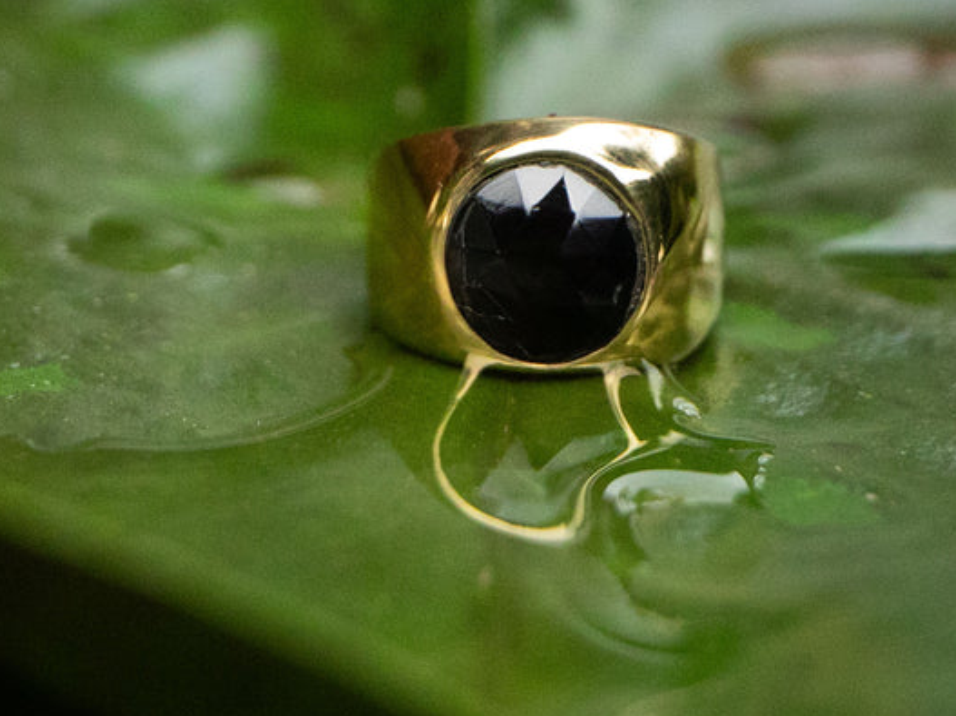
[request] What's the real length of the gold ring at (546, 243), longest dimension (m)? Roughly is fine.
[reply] approximately 0.02 meters
